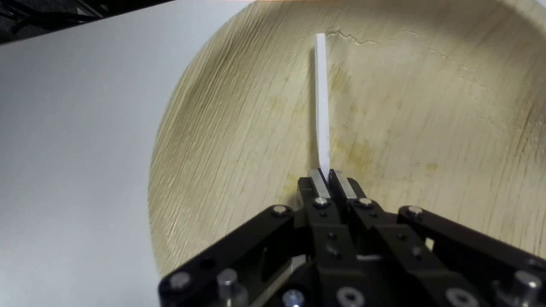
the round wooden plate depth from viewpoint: 17.3cm.
